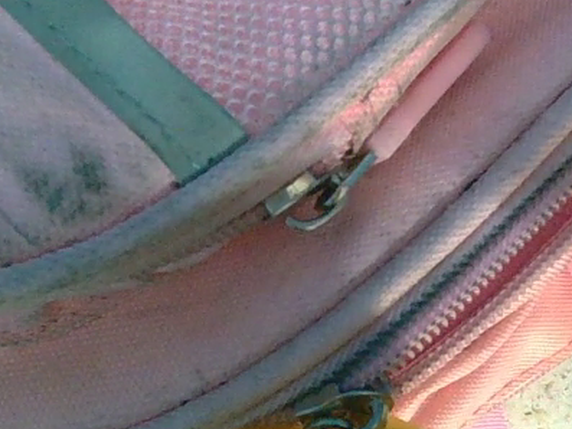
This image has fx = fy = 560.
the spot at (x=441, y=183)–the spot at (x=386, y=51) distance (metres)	0.022
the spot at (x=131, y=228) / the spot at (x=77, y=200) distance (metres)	0.009
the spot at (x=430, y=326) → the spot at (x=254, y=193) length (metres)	0.034
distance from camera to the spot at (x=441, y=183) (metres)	0.085
